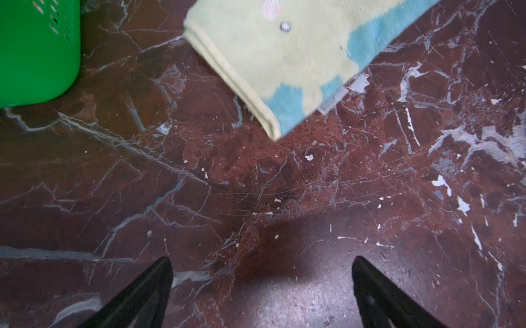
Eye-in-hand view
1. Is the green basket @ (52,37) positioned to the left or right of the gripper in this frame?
left
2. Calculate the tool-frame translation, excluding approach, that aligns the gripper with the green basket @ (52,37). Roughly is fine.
147 mm left, then 104 mm up
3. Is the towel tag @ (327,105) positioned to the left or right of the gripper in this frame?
right
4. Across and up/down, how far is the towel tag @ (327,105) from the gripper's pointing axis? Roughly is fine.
59 mm right, then 58 mm up
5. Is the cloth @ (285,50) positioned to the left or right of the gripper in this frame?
right
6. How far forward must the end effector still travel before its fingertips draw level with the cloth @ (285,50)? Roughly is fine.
~114 mm
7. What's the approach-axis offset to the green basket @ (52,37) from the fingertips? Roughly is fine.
~95 mm
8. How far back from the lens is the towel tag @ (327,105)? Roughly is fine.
~160 mm
